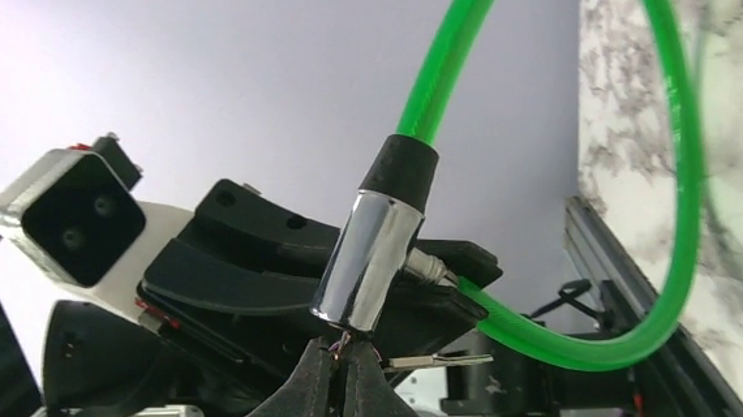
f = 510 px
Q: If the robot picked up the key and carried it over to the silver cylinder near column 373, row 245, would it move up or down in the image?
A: up
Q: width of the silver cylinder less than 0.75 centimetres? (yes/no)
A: no
